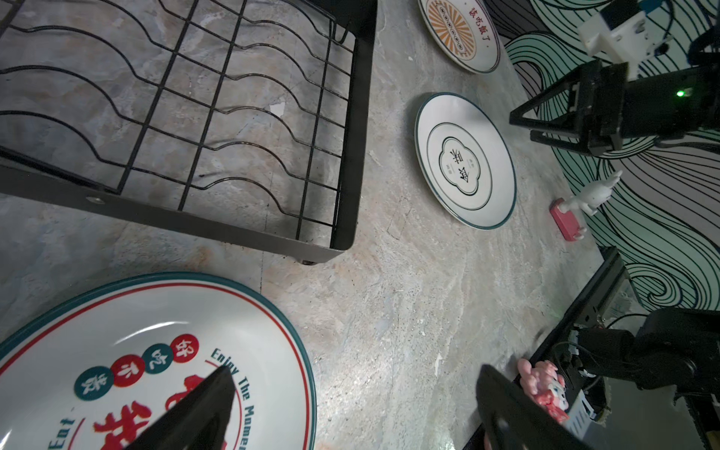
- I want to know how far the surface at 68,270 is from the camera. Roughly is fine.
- Approximately 17 centimetres
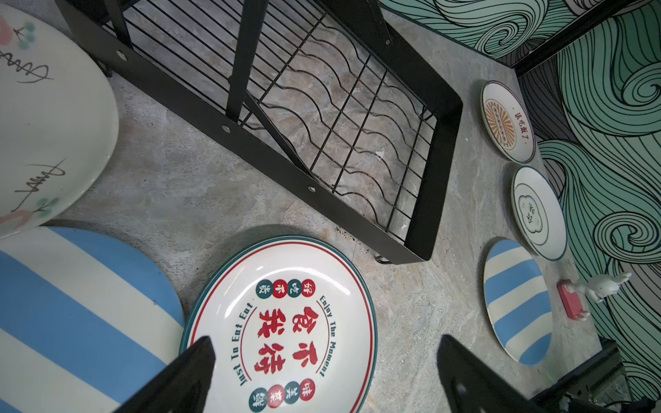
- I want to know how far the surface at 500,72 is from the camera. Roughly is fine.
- Approximately 63 centimetres
